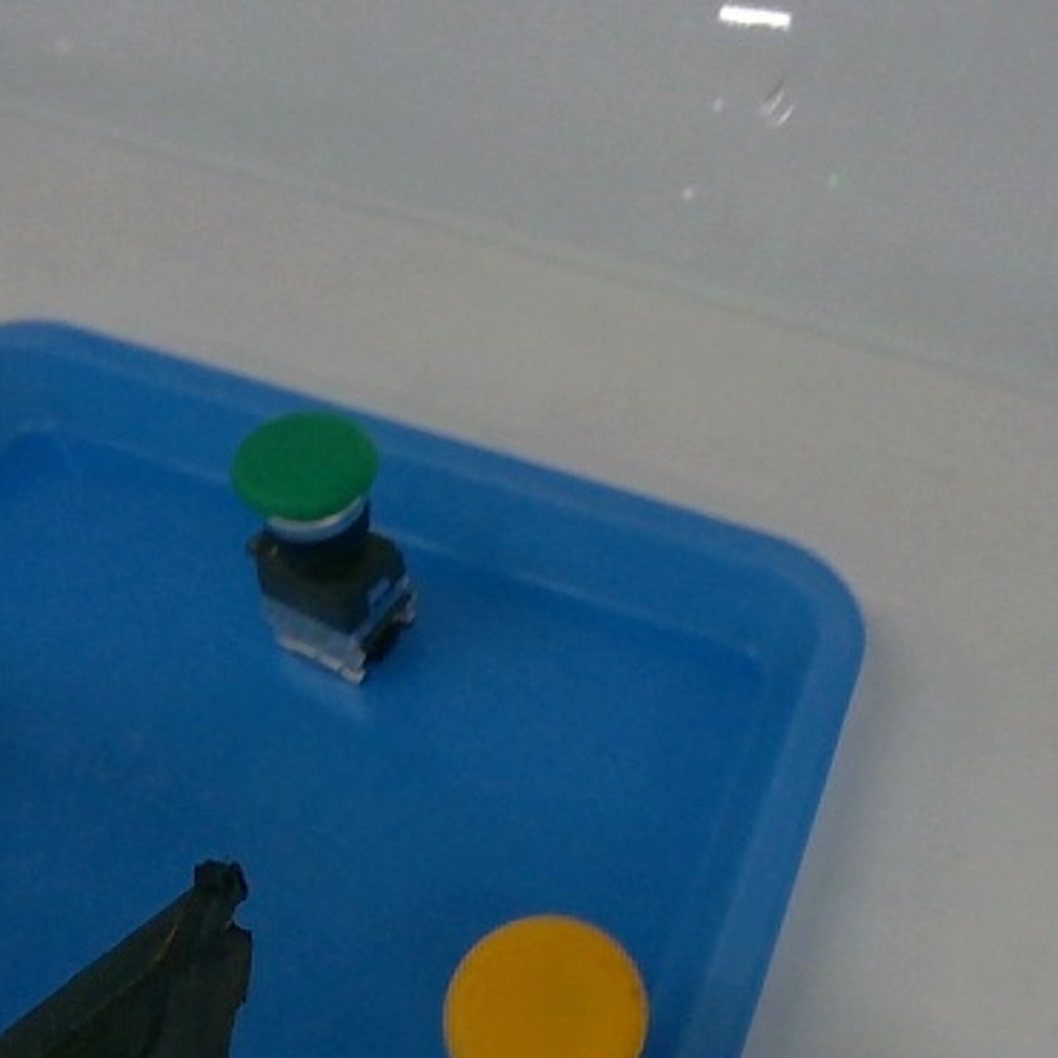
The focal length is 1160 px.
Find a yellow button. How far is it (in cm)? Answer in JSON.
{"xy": [547, 996], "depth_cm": 22.3}
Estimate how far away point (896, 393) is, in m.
0.447
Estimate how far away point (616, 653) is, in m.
0.362
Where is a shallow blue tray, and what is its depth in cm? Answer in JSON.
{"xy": [1, 570], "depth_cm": 37.5}
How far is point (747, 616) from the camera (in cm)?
35.7
